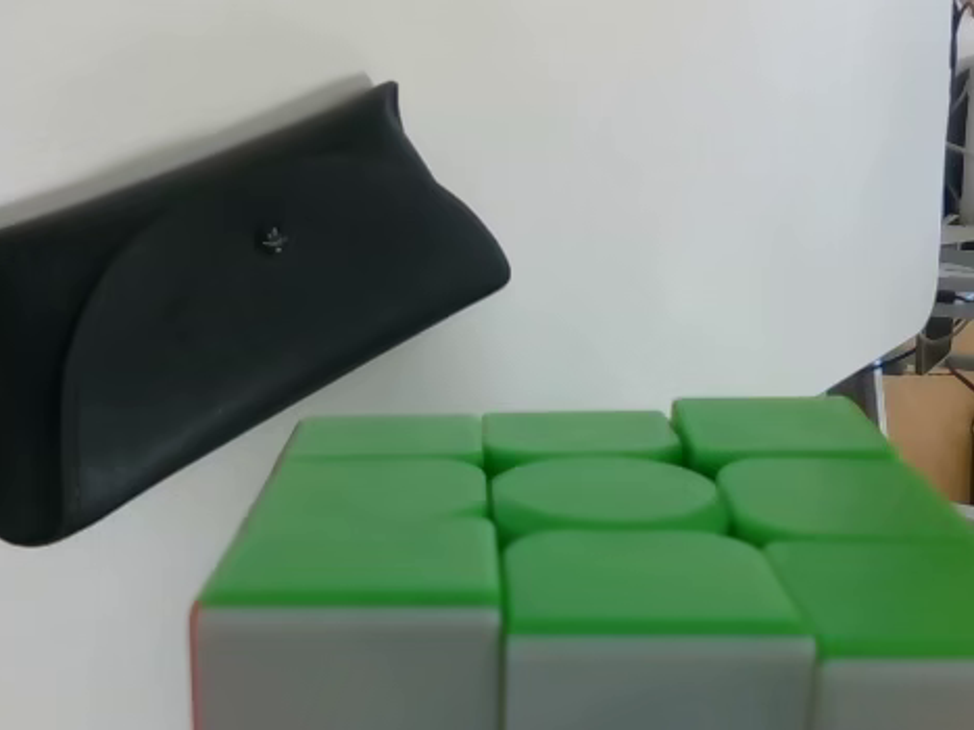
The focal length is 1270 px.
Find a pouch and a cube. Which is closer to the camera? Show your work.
Pouch: at (195, 313), depth ≈ 32.3 cm
Cube: at (645, 687), depth ≈ 7.2 cm
Comparison: 7.2 < 32.3
Closer: cube
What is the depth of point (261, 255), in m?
0.338
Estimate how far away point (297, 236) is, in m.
0.347
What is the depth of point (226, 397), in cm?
33.2
